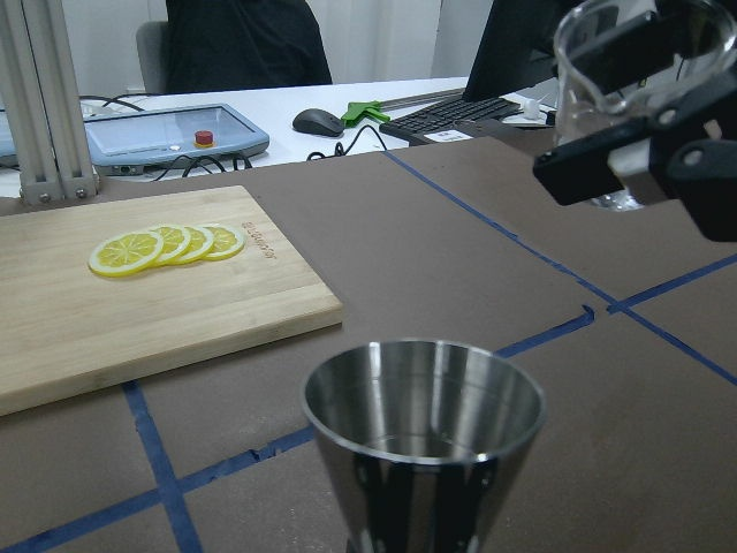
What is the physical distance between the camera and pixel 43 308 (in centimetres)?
37.7

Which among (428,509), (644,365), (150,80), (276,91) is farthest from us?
(150,80)

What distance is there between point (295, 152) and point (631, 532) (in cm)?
84.3

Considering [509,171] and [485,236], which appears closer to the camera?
[485,236]

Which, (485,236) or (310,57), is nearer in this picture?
(485,236)

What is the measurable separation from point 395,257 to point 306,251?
8.5 centimetres

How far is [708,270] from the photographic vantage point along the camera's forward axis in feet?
1.82

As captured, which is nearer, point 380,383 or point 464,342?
point 380,383

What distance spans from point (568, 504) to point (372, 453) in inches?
10.15

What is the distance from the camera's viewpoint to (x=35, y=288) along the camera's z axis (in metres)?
0.40

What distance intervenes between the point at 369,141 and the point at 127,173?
1.523 ft

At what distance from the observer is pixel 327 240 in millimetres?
530

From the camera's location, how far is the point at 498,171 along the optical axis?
73.2 centimetres

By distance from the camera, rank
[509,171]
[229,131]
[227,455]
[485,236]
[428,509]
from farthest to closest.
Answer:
[229,131] → [509,171] → [485,236] → [227,455] → [428,509]

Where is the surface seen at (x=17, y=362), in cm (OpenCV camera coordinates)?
(-21.9, 5.2, 33.3)

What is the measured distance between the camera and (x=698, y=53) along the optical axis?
0.16 m

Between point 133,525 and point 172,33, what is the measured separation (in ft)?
4.78

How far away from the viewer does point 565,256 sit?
549 mm

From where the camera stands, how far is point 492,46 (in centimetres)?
83.8

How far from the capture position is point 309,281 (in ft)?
1.43

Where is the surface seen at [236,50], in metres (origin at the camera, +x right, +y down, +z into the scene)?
(-0.347, -0.600, 1.400)

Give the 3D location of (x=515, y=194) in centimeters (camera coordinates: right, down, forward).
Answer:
(18.3, -10.7, 67.0)

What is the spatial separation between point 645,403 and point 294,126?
0.89m
